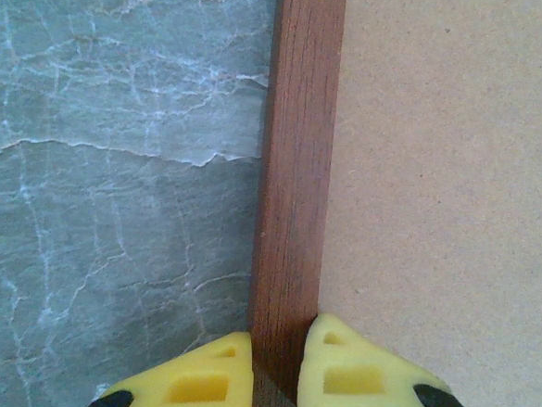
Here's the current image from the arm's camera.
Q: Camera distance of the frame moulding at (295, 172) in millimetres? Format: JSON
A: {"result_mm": 89}
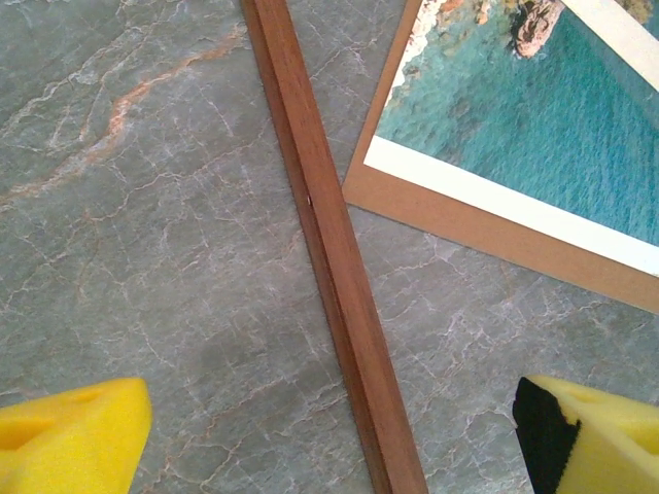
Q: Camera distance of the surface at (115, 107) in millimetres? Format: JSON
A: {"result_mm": 199}
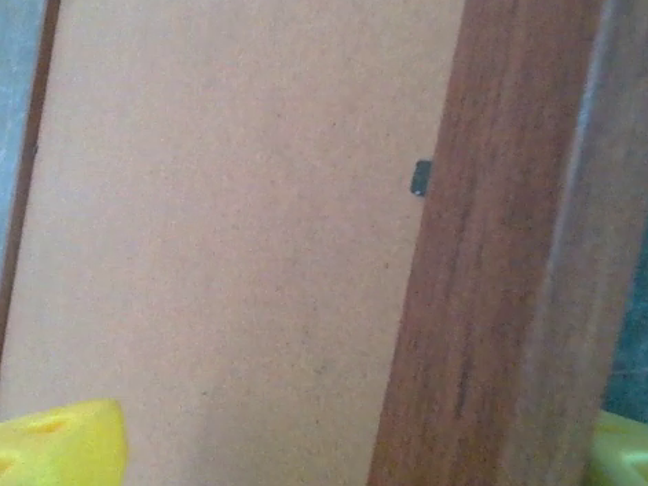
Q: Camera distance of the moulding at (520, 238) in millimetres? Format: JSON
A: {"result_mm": 59}
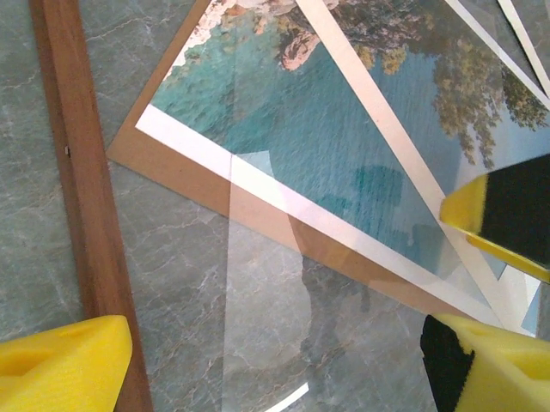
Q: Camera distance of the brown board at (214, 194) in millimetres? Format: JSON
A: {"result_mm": 198}
